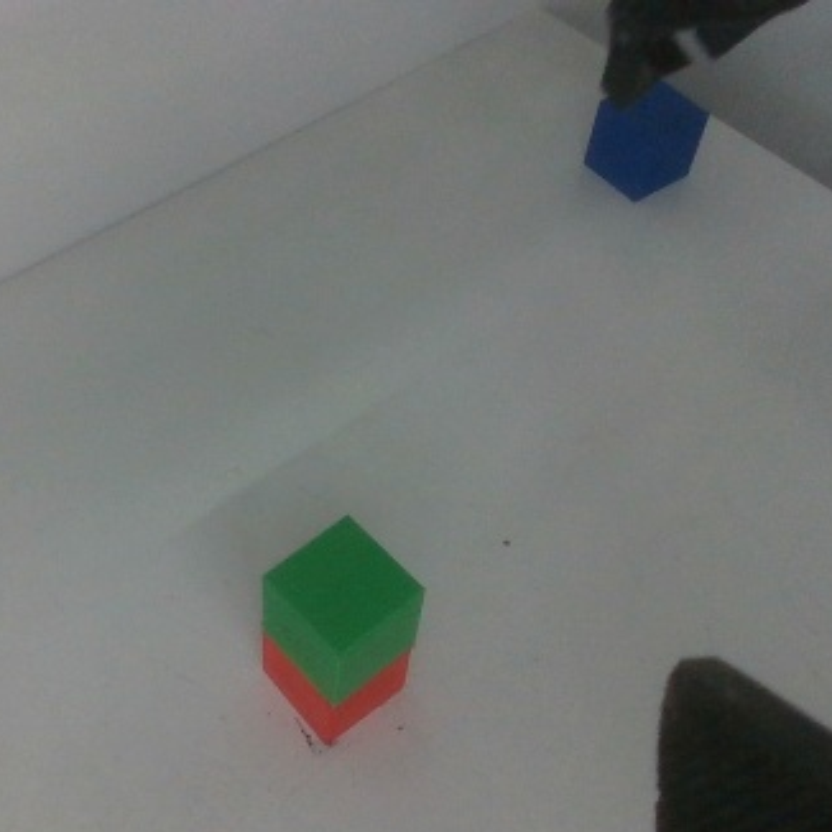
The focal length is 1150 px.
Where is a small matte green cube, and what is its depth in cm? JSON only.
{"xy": [345, 598], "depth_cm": 48.5}
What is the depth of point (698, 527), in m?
0.617
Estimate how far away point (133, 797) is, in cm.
54.3
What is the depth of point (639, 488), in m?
0.633
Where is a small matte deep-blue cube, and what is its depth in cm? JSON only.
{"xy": [644, 136], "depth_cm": 74.5}
